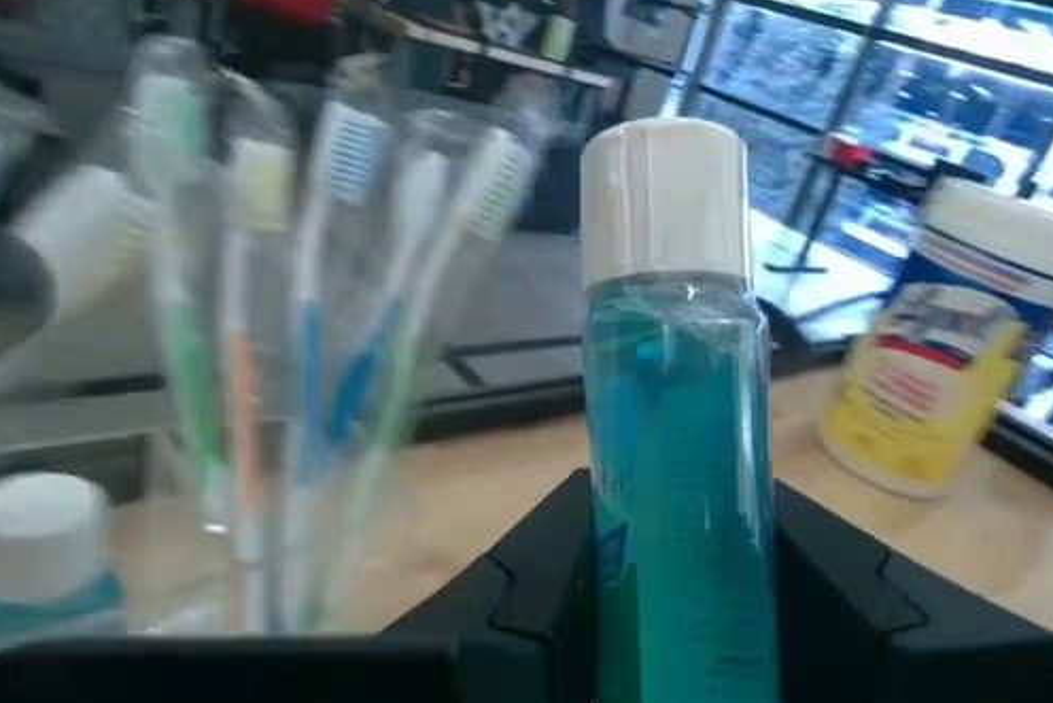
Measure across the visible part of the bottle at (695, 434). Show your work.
Physical size ≈ 2.1 cm
Edges: (591, 438), (767, 432)
Size in the image = √((767 − 591)² + (438 − 432)²) = 176 px
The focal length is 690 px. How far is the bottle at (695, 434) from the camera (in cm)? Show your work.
Distance = focal length × physical size ÷ size in the image = 690 × 2.1 ÷ 176 = 8.2 cm
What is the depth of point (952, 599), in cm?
6.4
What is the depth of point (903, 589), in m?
0.066
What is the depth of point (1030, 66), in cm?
393.9
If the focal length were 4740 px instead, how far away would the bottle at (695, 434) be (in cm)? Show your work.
Distance = focal length × physical size ÷ size in the image = 4740 × 2.1 ÷ 176 = 56.6 cm
